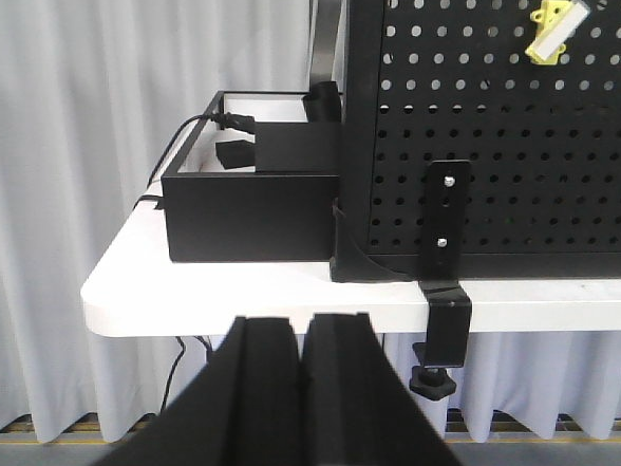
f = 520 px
distance camera the yellow switch at x=553, y=31 about 12.1 inches
Which is the more faraway one, the point at x=129, y=28 or the table at x=186, y=293? the point at x=129, y=28
nearer the camera? the point at x=548, y=421 or the point at x=263, y=66 the point at x=263, y=66
Say the depth of the point at x=428, y=63. about 12.9 inches
The point at x=27, y=299 nearer to the lens than the point at x=468, y=322? True or false? false
What's the camera depth reading for the point at x=437, y=61? about 13.0 inches
Compute the norm of the vector from the yellow switch at x=553, y=31 to the point at x=548, y=421. about 51.2 inches
